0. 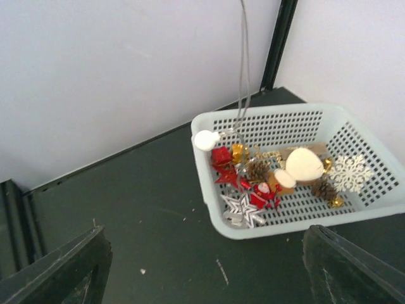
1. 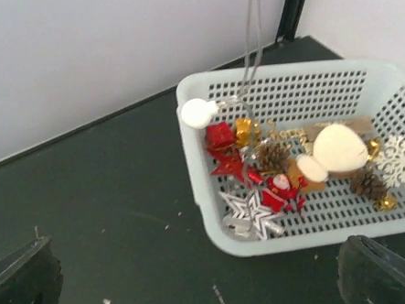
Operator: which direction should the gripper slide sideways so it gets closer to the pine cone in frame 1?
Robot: right
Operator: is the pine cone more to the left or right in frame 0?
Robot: right
